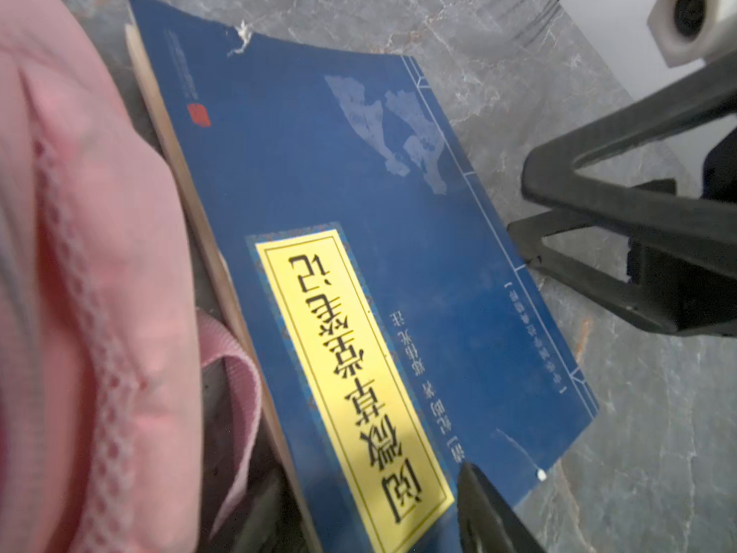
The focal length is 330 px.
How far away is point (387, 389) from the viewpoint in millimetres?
104

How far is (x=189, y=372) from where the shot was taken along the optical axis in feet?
0.247

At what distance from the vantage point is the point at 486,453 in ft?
0.365

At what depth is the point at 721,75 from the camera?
0.091m

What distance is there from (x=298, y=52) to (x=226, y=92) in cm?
4.2

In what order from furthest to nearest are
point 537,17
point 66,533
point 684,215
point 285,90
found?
1. point 537,17
2. point 285,90
3. point 684,215
4. point 66,533

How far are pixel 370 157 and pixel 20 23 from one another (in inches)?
4.00

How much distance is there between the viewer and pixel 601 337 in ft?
0.566

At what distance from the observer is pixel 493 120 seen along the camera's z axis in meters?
0.202

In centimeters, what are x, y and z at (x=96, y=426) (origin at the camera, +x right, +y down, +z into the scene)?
(-5.6, 2.9, 6.9)

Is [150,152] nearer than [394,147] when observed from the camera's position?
Yes

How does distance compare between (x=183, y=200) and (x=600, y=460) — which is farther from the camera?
(x=600, y=460)

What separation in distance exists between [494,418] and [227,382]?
0.301 feet

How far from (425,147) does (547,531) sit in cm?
15.7

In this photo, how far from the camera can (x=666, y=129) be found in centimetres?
9.8

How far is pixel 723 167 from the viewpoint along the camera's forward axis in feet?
0.419

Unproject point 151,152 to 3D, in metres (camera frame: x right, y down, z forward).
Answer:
(-0.053, -0.028, 0.083)

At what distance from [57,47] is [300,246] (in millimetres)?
74

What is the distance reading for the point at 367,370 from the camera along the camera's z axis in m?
0.104

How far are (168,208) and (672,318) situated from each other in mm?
193

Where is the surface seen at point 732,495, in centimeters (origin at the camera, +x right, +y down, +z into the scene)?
(19.6, 11.0, 17.1)

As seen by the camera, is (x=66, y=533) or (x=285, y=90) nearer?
(x=66, y=533)

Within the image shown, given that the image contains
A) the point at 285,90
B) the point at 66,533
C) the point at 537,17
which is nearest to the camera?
the point at 66,533
